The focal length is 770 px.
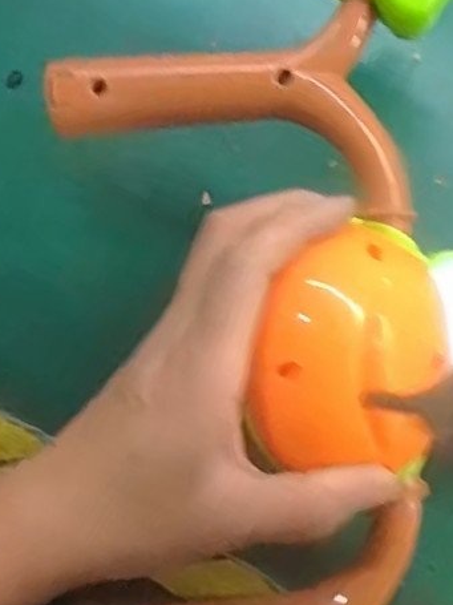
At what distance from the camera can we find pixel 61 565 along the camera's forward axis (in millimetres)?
256

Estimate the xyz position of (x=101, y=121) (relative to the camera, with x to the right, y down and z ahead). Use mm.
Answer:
(-46, -67, 291)

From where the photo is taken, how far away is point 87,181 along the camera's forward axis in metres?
0.50

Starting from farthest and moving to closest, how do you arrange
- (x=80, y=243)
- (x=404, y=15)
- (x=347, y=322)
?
(x=80, y=243), (x=404, y=15), (x=347, y=322)

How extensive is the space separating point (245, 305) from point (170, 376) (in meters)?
0.03

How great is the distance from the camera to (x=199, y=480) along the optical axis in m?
0.25

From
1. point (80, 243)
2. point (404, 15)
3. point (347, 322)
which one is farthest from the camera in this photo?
point (80, 243)

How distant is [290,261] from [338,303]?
0.02 meters

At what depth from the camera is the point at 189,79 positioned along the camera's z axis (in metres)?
0.28

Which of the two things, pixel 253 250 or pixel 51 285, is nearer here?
pixel 253 250

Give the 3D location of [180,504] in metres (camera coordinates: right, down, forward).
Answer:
(-0.014, 0.064, 0.247)

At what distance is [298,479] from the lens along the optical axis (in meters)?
0.25

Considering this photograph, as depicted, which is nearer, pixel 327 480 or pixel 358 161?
pixel 327 480

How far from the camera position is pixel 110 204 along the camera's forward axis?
0.52 m

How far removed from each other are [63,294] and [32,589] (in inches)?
11.14

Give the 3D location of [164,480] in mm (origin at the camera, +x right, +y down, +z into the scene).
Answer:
(-19, 56, 247)

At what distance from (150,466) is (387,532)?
0.319 feet

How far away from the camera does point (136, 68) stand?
0.933 feet

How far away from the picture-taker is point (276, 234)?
0.25m

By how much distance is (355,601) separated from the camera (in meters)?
0.28

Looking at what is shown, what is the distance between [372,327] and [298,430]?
0.04 m

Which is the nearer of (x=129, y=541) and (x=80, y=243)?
(x=129, y=541)
